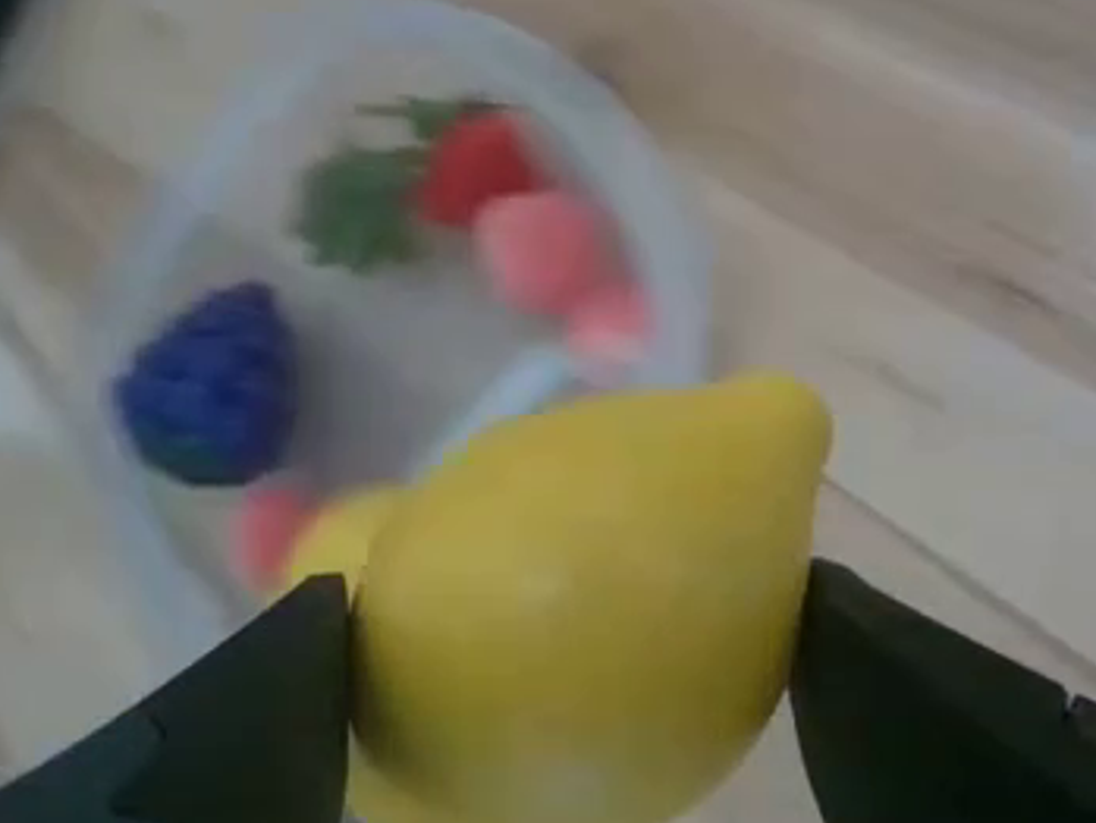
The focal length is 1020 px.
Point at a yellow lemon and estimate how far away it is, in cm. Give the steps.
Location: (582, 617)
Edges: (359, 610), (798, 617)
Size in pixels = sqrt((798 - 359)^2 + (617 - 610)^2) = 439 px
Physical size ≈ 4.1 cm
Depth = focal length * physical size / size in pixels = 1020 * 4.1 / 439 = 9.5 cm
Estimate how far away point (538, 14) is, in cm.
28.7
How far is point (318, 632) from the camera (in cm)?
8.9
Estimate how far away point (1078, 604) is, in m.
0.196
